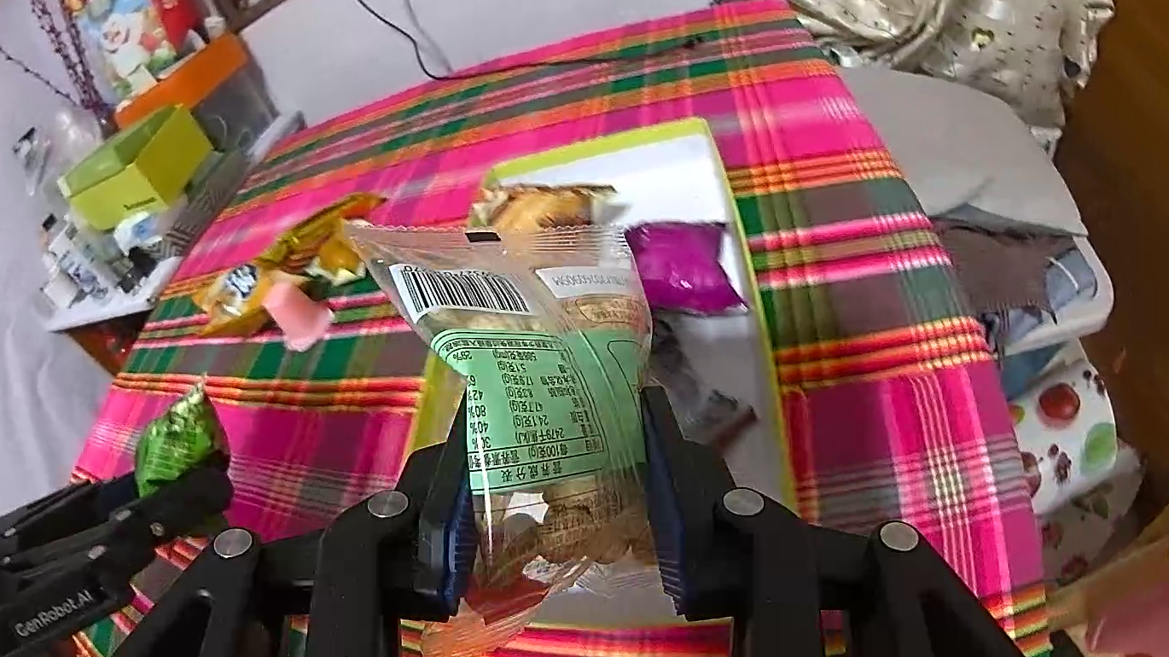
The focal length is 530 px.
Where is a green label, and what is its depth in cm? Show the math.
Location: (550, 401)
Edge pixels: (536, 333), (538, 485)
Span in the image = sqrt((538 - 536)^2 + (485 - 333)^2) = 152 px
Actual span: about 2.8 cm
Depth = focal length * actual span / span in the image = 530 * 2.8 / 152 = 9.8 cm
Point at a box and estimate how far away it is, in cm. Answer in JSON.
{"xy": [142, 170], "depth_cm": 55.8}
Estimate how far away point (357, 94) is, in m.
0.877
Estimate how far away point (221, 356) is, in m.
0.382
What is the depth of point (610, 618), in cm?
16.8
